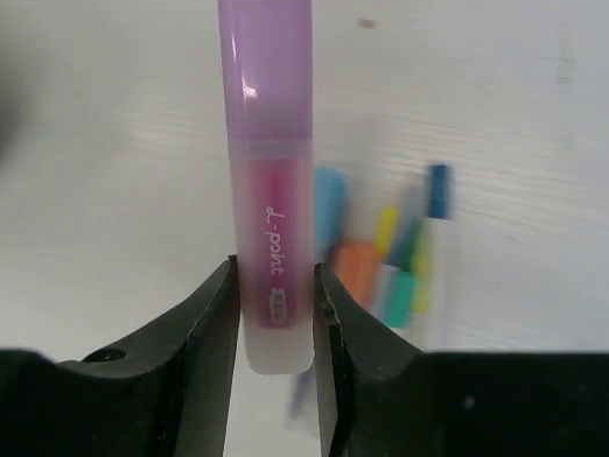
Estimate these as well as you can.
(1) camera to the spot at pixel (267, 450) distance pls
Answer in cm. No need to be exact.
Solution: Around 30cm.
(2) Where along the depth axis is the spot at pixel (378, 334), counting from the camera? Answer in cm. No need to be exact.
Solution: I'd estimate 9cm.
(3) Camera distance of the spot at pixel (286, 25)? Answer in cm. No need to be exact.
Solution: It's about 12cm away.
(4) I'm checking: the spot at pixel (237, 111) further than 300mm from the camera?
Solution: no
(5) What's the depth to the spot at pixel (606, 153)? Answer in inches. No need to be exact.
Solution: Depth: 10in.
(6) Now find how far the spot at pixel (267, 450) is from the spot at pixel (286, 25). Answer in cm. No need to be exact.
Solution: Best guess: 27cm.
